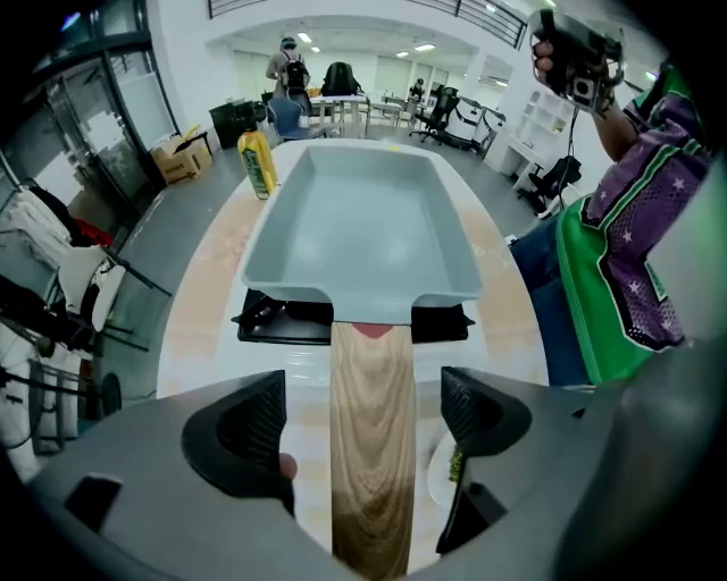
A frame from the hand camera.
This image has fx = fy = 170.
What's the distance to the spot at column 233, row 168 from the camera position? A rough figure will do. 1898 millimeters
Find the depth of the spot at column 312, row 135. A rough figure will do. 1390 millimeters
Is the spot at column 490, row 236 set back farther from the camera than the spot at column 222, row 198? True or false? false
